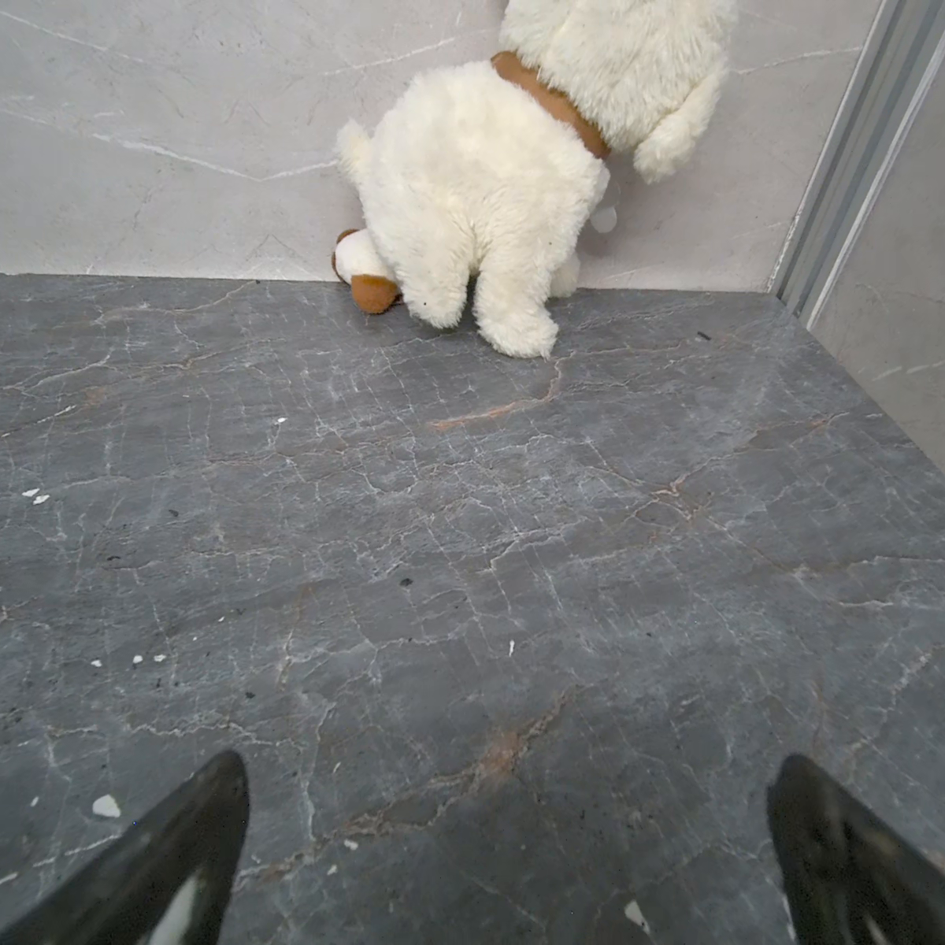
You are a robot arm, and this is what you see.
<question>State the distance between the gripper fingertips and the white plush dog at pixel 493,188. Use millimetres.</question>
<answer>It measures 279 mm.</answer>
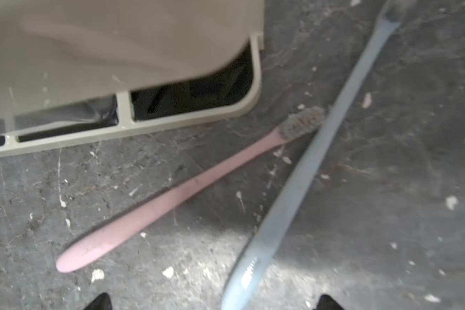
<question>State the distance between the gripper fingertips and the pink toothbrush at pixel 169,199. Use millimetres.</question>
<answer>It measures 66 mm.</answer>
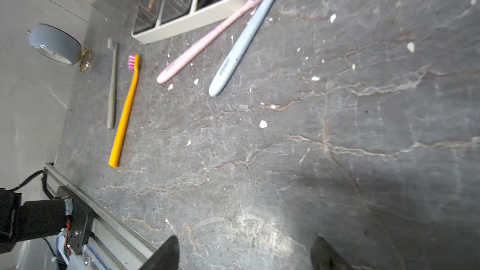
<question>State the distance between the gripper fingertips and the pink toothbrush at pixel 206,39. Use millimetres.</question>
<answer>It measures 211 mm.</answer>
